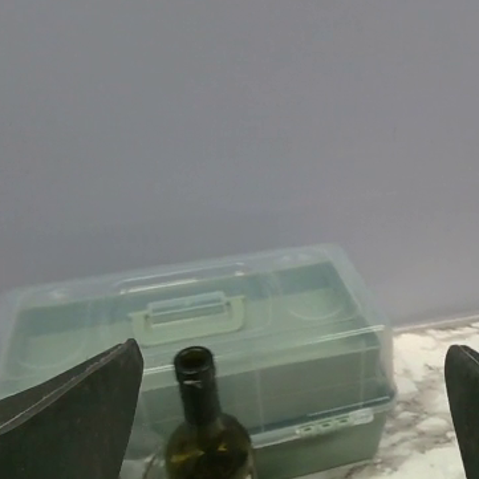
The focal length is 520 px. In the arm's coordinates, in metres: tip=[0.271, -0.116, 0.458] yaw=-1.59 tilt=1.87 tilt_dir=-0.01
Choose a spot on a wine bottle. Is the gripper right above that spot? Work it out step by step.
Wine bottle: at (210, 447)
Spot straight below the gripper: below the image
Error right in the image: about -0.075 m
Error up in the image: about 0.161 m
Image right, in the arm's axes = (cos(yaw), sin(yaw)) = (cos(-1.59), sin(-1.59)) = (-0.019, -1.000)
Image up, in the arm's axes = (-sin(yaw), cos(yaw)) = (1.000, -0.019)
Move = error right * image right + error up * image up = -0.075 * (-0.019, -1.000) + 0.161 * (1.000, -0.019) = (0.162, 0.072) m
New position = tip + move = (0.271, -0.116) + (0.162, 0.072) = (0.433, -0.044) m
Distance to move = sqrt(0.162^2 + 0.072^2) = 0.177 m
Lined up (within 0.02 m)? 0.177 >= 0.02, so no
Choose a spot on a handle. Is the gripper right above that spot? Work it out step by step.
Handle: at (212, 312)
Spot straight below the gripper: below the image
Error right in the image: about -0.100 m
Error up in the image: about 0.332 m
Image right, in the arm's axes = (cos(yaw), sin(yaw)) = (cos(-1.59), sin(-1.59)) = (-0.019, -1.000)
Image up, in the arm's axes = (-sin(yaw), cos(yaw)) = (1.000, -0.019)
Move = error right * image right + error up * image up = -0.100 * (-0.019, -1.000) + 0.332 * (1.000, -0.019) = (0.334, 0.094) m
New position = tip + move = (0.271, -0.116) + (0.334, 0.094) = (0.605, -0.022) m
Distance to move = sqrt(0.334^2 + 0.094^2) = 0.347 m
Lined up (within 0.02 m)? 0.347 >= 0.02, so no
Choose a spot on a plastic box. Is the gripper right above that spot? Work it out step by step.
Plastic box: at (299, 337)
Spot straight below the gripper: below the image
Error right in the image: about -0.009 m
Error up in the image: about 0.295 m
Image right, in the arm's axes = (cos(yaw), sin(yaw)) = (cos(-1.59), sin(-1.59)) = (-0.019, -1.000)
Image up, in the arm's axes = (-sin(yaw), cos(yaw)) = (1.000, -0.019)
Move = error right * image right + error up * image up = -0.009 * (-0.019, -1.000) + 0.295 * (1.000, -0.019) = (0.295, 0.003) m
New position = tip + move = (0.271, -0.116) + (0.295, 0.003) = (0.566, -0.113) m
Distance to move = sqrt(0.295^2 + 0.003^2) = 0.295 m
Lined up (within 0.02 m)? 0.295 >= 0.02, so no
